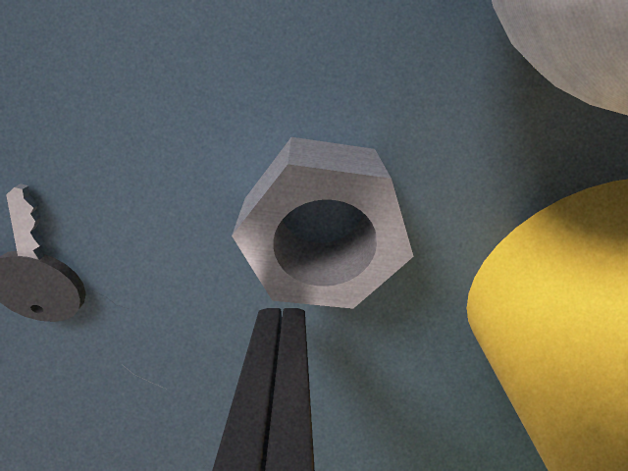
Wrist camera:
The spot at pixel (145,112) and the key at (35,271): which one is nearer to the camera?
The spot at pixel (145,112)
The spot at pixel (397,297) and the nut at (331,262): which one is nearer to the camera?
The nut at (331,262)
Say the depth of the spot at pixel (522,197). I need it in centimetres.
About 9.7 cm
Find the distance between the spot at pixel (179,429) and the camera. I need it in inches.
About 6.3 in
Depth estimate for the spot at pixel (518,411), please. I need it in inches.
About 3.7 in
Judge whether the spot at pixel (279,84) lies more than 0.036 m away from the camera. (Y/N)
Y
